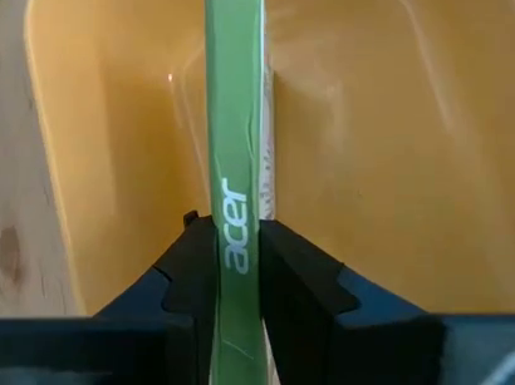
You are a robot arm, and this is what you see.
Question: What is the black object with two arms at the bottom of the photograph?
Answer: It appears to be the gripper to which the camera is attached.

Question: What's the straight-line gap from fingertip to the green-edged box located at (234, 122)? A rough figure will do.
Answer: 3 cm

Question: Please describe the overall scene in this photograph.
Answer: A dark two-fingered gripper reaches in from the bottom of the view and is positioned around a long, narrow green item with white lettering. Behind it is a smooth, yellow-orange plastic container. A wood-like surface is visible along the left side.

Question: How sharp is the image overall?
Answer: Slightly soft and blurry.

